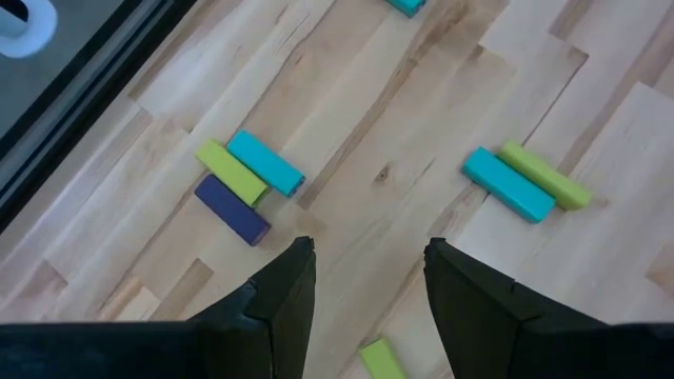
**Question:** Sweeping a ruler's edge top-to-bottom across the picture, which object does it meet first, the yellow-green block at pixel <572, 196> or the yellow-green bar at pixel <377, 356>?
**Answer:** the yellow-green block

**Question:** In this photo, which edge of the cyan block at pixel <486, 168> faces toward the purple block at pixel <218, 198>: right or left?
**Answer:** left

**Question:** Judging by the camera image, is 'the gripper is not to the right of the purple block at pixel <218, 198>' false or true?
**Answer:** false

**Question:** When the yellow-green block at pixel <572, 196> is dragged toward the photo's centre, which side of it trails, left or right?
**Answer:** right

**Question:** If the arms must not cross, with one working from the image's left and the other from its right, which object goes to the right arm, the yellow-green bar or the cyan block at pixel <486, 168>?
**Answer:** the cyan block

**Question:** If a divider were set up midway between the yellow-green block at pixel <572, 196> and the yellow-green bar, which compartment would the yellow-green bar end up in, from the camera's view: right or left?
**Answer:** left

